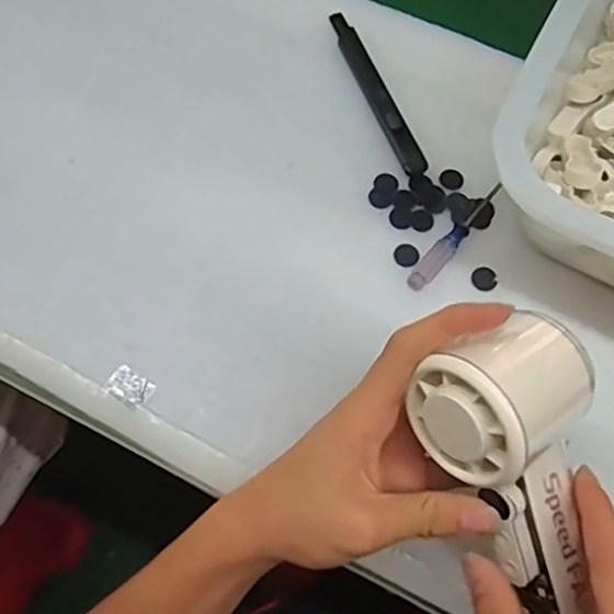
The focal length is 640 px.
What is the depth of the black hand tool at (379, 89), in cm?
42.3
